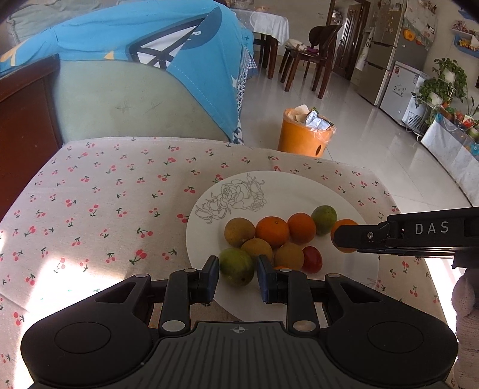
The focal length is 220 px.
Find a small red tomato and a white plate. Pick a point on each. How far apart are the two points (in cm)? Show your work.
Small red tomato: at (312, 258), depth ≈ 19.7 cm
White plate: at (269, 185), depth ≈ 28.3 cm
Gap across the image ≈ 8.2 cm
Depth gap = 28.3 - 19.7 = 8.6 cm
Distance = √(gap across the image² + depth gap²) = √(8.2² + 8.6²) = 11.9 cm
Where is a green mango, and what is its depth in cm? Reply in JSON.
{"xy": [236, 266], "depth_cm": 14.8}
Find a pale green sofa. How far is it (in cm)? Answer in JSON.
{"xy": [119, 101], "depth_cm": 28.1}
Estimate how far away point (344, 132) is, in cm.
139.8
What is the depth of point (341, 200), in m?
0.273
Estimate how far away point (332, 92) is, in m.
2.367
